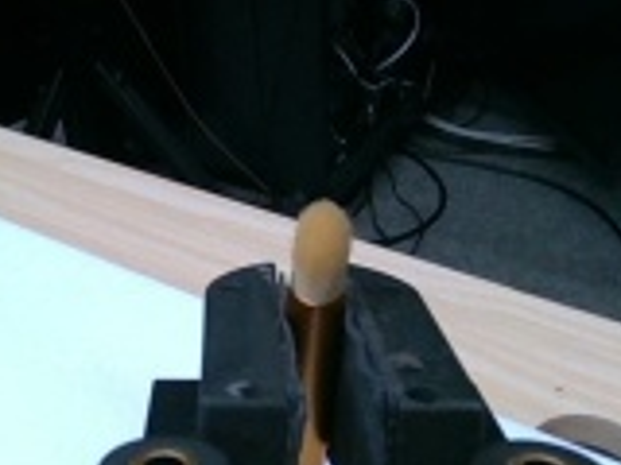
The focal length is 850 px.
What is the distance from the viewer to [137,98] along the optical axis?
145.3 centimetres

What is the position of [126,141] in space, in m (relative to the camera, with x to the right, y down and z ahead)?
(-0.336, -0.165, 1.512)

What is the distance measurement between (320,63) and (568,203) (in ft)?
1.917

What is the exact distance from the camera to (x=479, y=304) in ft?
1.342

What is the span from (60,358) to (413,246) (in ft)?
4.075

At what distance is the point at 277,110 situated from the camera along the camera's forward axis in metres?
1.458

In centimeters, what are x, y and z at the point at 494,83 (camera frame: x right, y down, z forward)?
(36.8, -30.2, 177.9)

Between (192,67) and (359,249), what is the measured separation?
1.092m

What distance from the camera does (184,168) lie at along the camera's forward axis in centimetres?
150.5

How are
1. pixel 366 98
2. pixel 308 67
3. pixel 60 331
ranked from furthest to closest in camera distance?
pixel 366 98, pixel 308 67, pixel 60 331

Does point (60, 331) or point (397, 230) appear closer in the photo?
point (60, 331)

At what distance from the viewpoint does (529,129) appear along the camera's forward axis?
1.788 meters

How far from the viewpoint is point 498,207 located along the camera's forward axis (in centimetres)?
164.5

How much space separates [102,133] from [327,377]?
145.7cm

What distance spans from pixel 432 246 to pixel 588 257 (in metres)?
0.264

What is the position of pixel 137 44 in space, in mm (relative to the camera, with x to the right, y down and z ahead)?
(-298, -321, 1434)

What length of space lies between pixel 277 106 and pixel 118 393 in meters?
1.152

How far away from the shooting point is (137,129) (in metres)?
1.480

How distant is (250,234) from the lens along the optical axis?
458 mm

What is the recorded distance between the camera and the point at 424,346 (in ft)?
0.286

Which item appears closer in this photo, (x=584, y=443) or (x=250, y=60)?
(x=584, y=443)

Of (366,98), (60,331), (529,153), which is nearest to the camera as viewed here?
(60,331)

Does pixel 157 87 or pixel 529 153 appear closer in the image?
pixel 157 87
